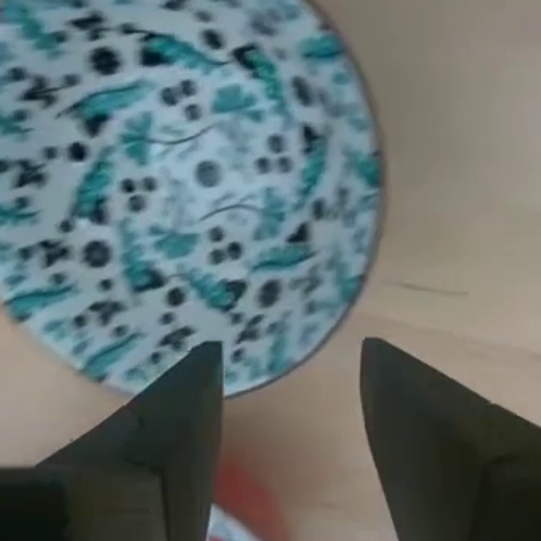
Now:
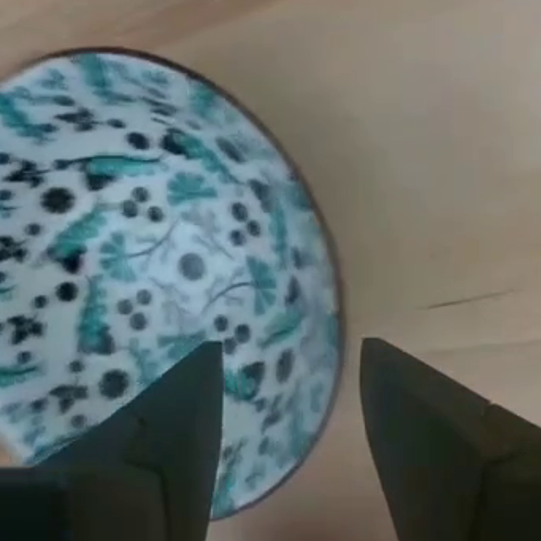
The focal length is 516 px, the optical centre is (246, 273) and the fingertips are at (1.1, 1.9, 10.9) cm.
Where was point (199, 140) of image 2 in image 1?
[274, 67]
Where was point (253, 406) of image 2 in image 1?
[227, 317]
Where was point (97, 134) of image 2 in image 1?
[176, 16]
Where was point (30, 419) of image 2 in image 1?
[15, 264]
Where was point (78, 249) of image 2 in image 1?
[103, 115]
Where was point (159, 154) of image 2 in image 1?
[225, 60]
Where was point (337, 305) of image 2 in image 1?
[363, 270]
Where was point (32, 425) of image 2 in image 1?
[16, 271]
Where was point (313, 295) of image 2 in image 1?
[328, 249]
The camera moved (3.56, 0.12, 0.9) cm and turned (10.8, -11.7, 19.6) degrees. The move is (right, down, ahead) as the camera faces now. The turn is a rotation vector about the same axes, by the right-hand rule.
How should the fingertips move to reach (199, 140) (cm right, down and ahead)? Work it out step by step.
In image 1: (274, 67)
Lens distortion: small
Without the rotation = (274, 67) rotated by (-10.8, 11.7, -19.6) degrees = (323, 154)
Disparity in x = 323 - 199 = 124 px
Pixels from centre = 323 - 246 = 77 px
Depth = (focal length × move right - pixels from centre × move ahead) / disparity = (516 × 3.56 - 77 × 0.9) / 124 = (1836.96 - 69.3) / 124 = 1767.66 / 124 = 14.3 cm
Right of the camera = (x - centre x) × depth / focal length = (199 - 246) × 14.3 / 516 = -1.3 cm
Down from the camera = (y - centre y) × depth / focal length = (140 - 273) × 14.3 / 516 = -3.7 cm
From the fingertips = (right, down, depth) - fingertips = (-1.3, -3.7, 14.3) - (1.1, 1.9, 10.9) = (-2.4, -5.6, 3.4) cm
Would closing now pinch that exact spot? no
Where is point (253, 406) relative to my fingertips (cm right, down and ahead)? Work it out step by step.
In image 1: (227, 317)
Lens distortion: small
Without the rotation = (227, 317) rotated by (-10.8, 11.7, -19.6) degrees = (367, 403)
Disparity in x = 367 - 253 = 114 px
Pixels from centre = 367 - 246 = 121 px
Depth = (focal length × move right - pixels from centre × move ahead) / disparity = (516 × 3.56 - 121 × 0.9) / 114 = (1836.96 - 108.9) / 114 = 1728.06 / 114 = 15.2 cm
Right of the camera = (x - centre x) × depth / focal length = (253 - 246) × 15.2 / 516 = 0.2 cm
Down from the camera = (y - centre y) × depth / focal length = (406 - 273) × 15.2 / 516 = 3.9 cm
From the fingertips = (right, down, depth) - fingertips = (0.2, 3.9, 15.2) - (1.1, 1.9, 10.9) = (-0.9, 2.0, 4.3) cm
Would closing now pinch that exact spot? no
